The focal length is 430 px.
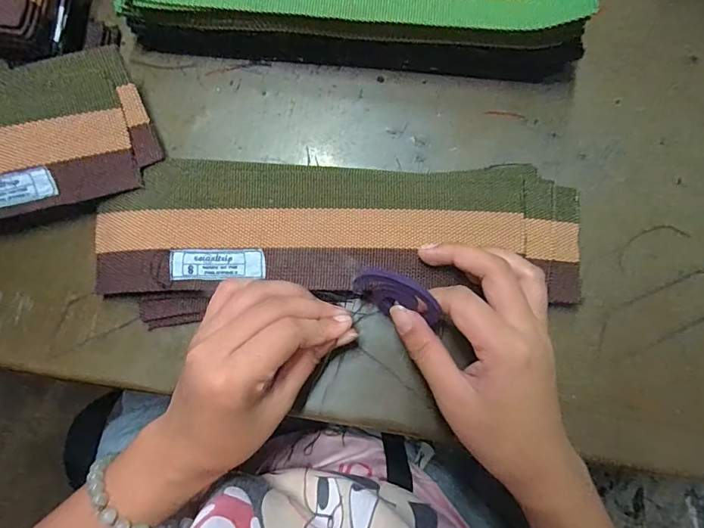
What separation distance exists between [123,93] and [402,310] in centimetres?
22.8

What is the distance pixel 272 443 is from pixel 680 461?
0.298m

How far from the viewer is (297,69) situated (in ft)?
1.043

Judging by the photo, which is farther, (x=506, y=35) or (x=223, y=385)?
(x=506, y=35)

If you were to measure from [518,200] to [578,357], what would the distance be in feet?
0.365

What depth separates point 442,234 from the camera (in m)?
0.280

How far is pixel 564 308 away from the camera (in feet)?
0.954

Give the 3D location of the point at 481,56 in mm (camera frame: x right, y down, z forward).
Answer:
(91, -146, 304)

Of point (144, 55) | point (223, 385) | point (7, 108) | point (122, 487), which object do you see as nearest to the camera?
point (223, 385)

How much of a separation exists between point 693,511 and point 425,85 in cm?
47.3

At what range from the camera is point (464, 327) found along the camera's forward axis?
232mm

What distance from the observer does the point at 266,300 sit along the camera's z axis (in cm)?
24.0

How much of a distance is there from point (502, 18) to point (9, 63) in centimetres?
31.1

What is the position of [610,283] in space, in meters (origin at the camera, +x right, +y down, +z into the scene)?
(0.175, 0.013, 0.293)

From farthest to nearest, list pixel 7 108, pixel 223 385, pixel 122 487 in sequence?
pixel 7 108 > pixel 122 487 > pixel 223 385

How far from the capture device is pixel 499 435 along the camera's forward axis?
0.739ft

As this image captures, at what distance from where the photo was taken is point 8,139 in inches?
10.58

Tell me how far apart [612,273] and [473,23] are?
0.633 ft

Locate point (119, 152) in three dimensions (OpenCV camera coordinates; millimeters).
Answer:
(-152, -73, 283)

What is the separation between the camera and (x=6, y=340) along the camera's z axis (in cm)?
28.6

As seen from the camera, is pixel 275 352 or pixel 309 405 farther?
pixel 309 405

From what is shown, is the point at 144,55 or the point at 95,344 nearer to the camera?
the point at 95,344

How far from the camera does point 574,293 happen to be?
280 millimetres
